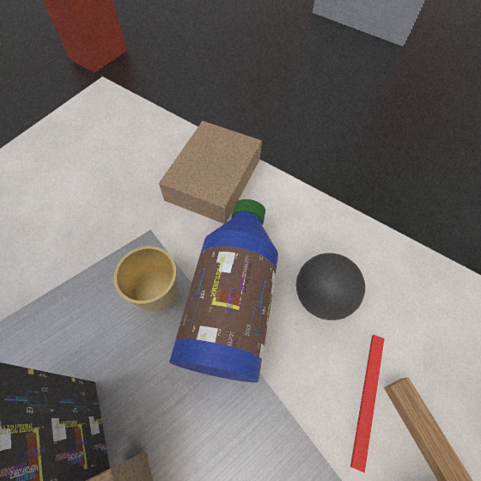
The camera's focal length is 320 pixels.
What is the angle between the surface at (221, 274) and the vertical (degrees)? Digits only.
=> 76
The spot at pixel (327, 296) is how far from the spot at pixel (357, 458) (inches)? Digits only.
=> 5
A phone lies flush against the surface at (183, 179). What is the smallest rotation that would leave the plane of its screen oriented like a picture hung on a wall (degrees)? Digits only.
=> 90
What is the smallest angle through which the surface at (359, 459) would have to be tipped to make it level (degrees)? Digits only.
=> 0
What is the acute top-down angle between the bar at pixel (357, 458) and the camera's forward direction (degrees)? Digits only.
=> 17
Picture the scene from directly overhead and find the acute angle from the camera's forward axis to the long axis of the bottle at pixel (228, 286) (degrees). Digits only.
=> 9
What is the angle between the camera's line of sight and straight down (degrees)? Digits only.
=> 28
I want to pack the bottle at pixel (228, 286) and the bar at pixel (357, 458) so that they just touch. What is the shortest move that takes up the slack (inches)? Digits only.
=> 3
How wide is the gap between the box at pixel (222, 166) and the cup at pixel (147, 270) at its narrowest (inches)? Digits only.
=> 3
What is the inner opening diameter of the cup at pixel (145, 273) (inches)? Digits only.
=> 2
